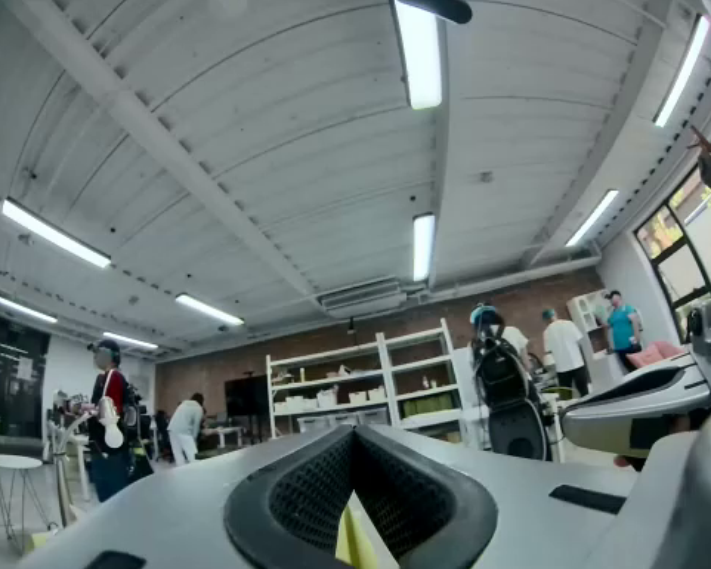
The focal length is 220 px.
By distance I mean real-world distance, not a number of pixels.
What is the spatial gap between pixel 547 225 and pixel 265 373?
554.9 cm

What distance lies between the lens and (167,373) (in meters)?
4.44

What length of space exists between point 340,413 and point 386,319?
181.7 centimetres

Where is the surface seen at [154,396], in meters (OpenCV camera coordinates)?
(-5.051, 2.646, 3.967)

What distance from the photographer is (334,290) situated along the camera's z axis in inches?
136.29

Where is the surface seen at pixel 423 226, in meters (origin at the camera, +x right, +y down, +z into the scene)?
(0.634, -0.549, 2.067)

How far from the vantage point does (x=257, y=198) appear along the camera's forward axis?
6.320 ft

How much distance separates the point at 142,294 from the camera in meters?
2.67

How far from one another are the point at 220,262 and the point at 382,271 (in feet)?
7.41

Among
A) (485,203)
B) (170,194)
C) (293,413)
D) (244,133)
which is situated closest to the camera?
(244,133)

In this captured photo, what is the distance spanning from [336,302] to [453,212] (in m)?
2.09

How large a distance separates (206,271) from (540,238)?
494.8 cm

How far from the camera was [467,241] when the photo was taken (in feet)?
9.90

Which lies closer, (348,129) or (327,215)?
(348,129)

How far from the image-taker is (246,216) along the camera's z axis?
2.04 meters

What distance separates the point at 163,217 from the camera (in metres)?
1.77

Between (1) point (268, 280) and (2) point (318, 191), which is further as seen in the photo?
(1) point (268, 280)

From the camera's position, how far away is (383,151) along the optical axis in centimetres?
175.3

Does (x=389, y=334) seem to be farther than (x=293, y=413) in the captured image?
Yes

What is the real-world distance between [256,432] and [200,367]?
222.6cm

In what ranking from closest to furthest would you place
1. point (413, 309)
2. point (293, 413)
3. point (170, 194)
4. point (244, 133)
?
point (244, 133) < point (170, 194) < point (293, 413) < point (413, 309)

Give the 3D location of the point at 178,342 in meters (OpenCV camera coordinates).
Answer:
(-4.170, 1.241, 4.287)

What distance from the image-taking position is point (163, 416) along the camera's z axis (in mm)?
3323
